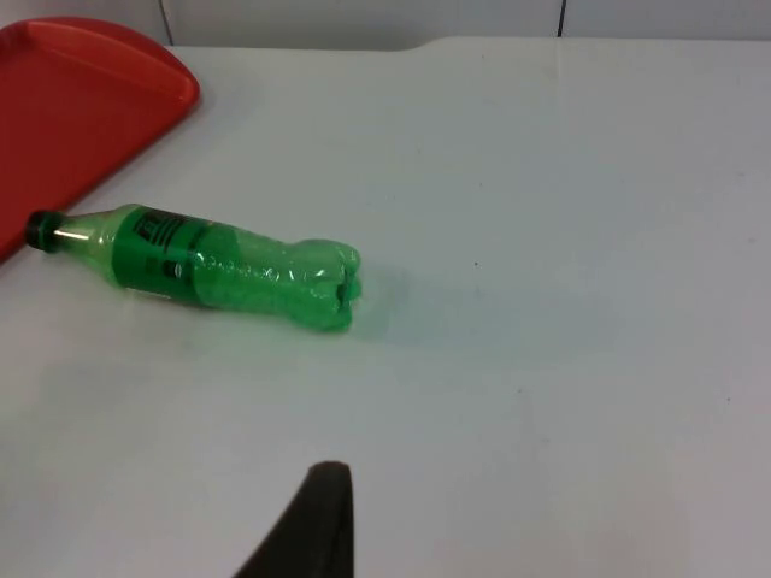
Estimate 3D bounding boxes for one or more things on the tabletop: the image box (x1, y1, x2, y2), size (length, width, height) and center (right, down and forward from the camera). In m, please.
1. green plastic bottle: [25, 205, 360, 330], [0.234, 0.048, 0.060], [-0.133, -0.013, 0.495] m

